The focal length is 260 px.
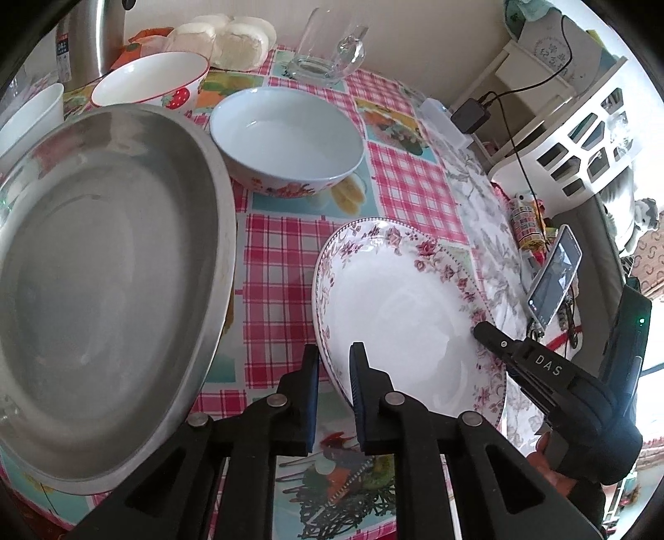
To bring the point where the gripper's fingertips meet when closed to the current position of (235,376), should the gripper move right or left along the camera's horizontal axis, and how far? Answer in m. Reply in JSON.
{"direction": "left", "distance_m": 0.057}

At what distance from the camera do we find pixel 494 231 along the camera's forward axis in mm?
317

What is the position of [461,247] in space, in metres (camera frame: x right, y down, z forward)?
(0.149, -0.043, 0.261)

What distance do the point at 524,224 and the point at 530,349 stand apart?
0.36m

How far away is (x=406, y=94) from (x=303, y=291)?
18.19 inches

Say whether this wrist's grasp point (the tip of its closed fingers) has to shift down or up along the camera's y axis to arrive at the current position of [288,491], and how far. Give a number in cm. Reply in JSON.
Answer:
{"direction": "down", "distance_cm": 9.3}

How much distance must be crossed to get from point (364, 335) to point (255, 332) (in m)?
0.07

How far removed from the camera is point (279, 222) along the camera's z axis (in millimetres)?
186

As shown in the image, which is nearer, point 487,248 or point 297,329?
point 297,329

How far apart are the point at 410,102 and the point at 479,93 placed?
0.870 ft

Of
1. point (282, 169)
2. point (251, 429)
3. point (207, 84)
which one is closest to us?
point (251, 429)

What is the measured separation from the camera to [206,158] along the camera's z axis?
4.08 inches

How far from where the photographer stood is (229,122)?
14.6 centimetres

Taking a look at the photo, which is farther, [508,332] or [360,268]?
[508,332]

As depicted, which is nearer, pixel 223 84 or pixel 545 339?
pixel 223 84

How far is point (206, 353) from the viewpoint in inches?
3.22

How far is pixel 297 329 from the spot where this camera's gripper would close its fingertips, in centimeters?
4.0

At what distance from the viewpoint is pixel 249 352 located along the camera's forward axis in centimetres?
14.7

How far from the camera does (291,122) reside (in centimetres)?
18.2

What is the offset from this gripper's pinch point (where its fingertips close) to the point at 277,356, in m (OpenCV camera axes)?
(-0.033, 0.009, 0.023)

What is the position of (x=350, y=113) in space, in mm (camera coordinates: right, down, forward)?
(25, -219, 271)

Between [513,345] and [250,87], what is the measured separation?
37.5cm

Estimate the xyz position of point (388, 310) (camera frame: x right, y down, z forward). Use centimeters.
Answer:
(4.2, 1.8, 18.1)

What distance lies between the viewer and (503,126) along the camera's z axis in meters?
0.51

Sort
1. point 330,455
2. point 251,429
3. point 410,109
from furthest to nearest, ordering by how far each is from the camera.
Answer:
point 410,109 → point 330,455 → point 251,429

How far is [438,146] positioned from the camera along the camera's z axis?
33.9 cm

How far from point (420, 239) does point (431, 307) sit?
0.06m
